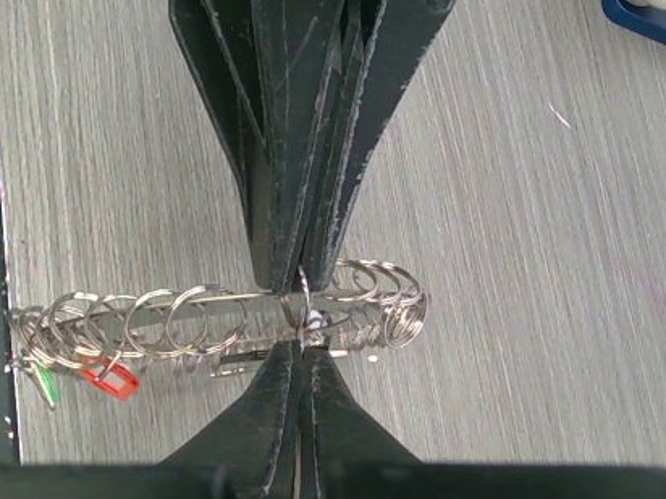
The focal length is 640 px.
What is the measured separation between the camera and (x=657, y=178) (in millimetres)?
498

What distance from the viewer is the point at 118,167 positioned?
0.33 m

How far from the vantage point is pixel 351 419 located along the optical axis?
9.6 centimetres

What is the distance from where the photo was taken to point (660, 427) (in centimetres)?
44.1

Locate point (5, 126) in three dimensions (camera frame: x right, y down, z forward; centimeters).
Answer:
(-16.4, -6.2, 31.4)

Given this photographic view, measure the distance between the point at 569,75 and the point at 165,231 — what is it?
1.082 ft

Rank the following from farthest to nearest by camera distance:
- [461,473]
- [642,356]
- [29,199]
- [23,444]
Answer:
[642,356], [29,199], [23,444], [461,473]

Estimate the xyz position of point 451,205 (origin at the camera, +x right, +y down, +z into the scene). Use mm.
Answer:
(76, -28, 414)

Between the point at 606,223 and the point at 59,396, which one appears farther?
the point at 606,223

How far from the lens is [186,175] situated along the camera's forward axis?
1.137 ft

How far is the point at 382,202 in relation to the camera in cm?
39.3

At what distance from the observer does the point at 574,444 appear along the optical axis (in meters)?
0.41

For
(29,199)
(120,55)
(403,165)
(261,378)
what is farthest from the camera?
(403,165)

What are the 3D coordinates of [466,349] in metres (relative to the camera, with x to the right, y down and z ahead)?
(0.082, 0.062, 0.392)

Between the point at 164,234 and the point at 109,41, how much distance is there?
0.11 meters

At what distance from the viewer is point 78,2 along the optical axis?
13.60 inches

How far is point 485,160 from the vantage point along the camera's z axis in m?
0.43

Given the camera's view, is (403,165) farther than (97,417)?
Yes

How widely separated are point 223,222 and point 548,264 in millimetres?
226

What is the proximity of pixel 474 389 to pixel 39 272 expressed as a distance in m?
0.26

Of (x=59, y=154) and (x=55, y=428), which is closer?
(x=55, y=428)

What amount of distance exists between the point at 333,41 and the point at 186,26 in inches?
2.18

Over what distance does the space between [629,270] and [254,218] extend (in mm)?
386
